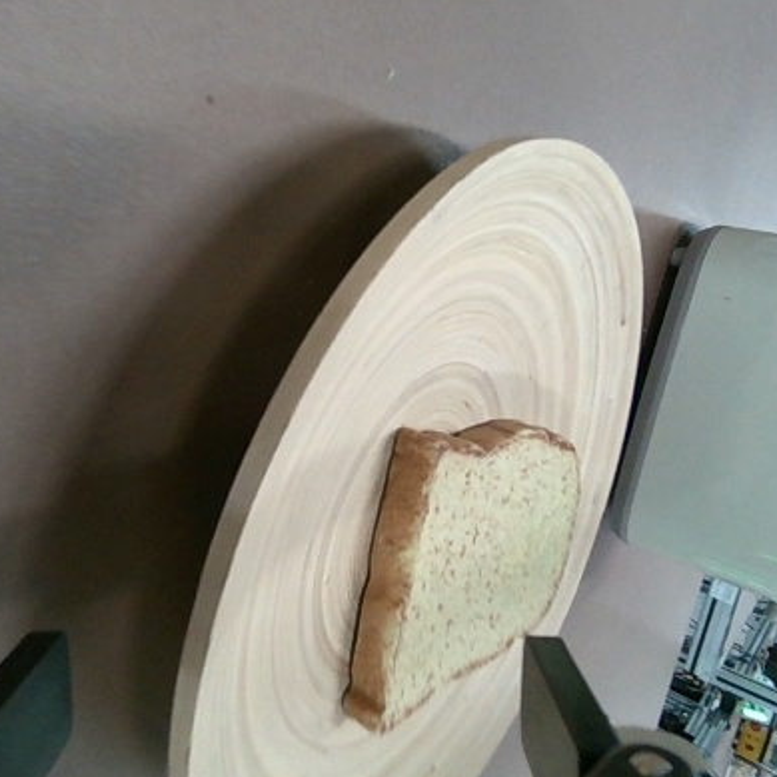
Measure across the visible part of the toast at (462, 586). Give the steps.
Physical span ≈ 11.4 cm
Edges: (443, 689), (494, 420)
Span in the image = √((494 − 443)² + (689 − 420)²) = 274 px
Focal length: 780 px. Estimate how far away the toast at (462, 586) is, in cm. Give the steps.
Depth = focal length × physical span / span in the image = 780 × 11.4 / 274 = 32.5 cm
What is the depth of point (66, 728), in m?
0.150
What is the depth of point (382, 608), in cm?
28.0
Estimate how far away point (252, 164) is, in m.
0.205
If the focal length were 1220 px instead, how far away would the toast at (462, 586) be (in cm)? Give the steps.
Depth = focal length × physical span / span in the image = 1220 × 11.4 / 274 = 50.8 cm
